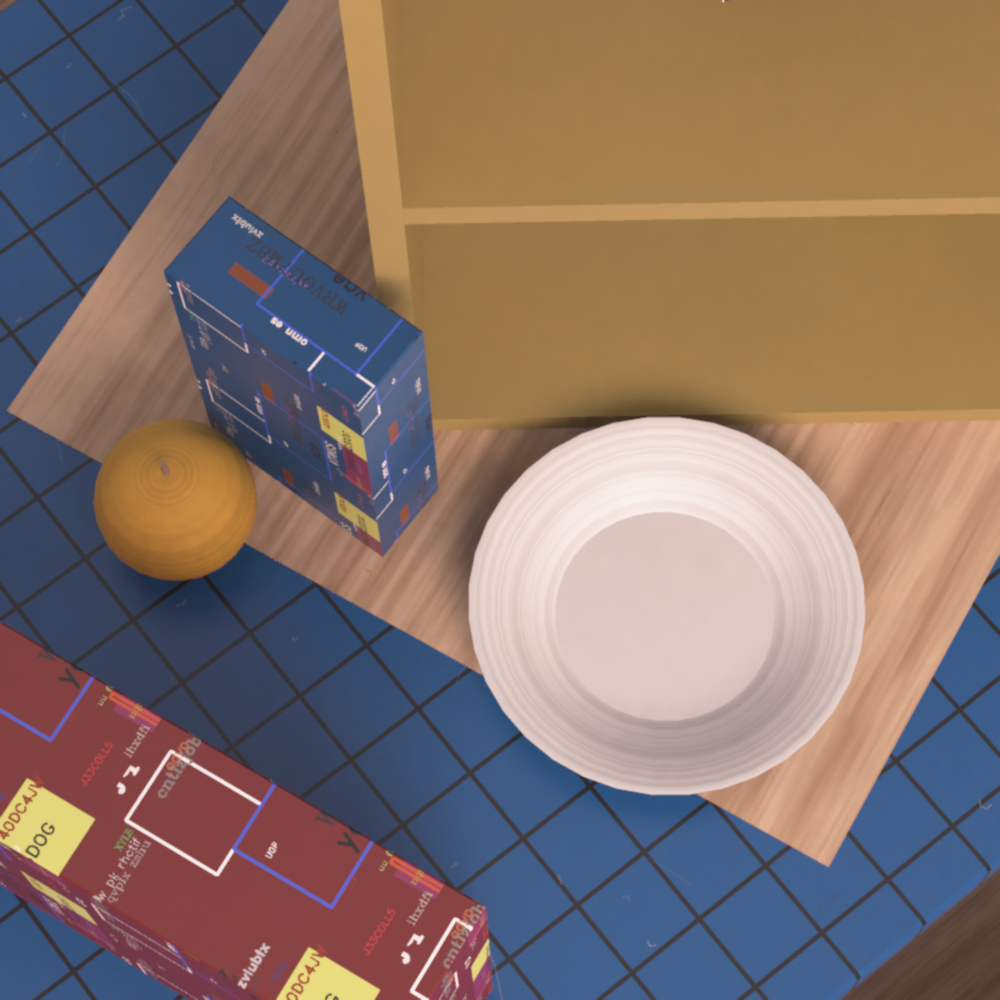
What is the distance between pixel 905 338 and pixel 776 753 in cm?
18.5

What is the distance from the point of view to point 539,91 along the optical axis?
3.008 ft

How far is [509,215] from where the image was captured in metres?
0.91

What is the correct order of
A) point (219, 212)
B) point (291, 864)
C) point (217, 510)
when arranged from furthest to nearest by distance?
1. point (217, 510)
2. point (219, 212)
3. point (291, 864)

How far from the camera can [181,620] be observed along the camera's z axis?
1.07m

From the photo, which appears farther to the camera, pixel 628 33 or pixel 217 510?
pixel 217 510

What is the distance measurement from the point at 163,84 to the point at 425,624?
0.878ft

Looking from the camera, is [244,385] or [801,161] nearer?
[801,161]

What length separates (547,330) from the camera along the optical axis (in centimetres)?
109.5

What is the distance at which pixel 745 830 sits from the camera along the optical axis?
3.401ft

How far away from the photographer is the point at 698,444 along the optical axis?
107.1cm

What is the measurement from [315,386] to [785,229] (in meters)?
0.26

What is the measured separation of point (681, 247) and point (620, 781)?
0.752 feet

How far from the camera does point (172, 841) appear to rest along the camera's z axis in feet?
2.88

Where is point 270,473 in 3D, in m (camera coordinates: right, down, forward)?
(-0.092, -0.011, 1.084)

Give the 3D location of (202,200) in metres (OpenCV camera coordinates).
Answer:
(-0.125, -0.126, 1.131)

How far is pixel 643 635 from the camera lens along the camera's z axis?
1059 mm
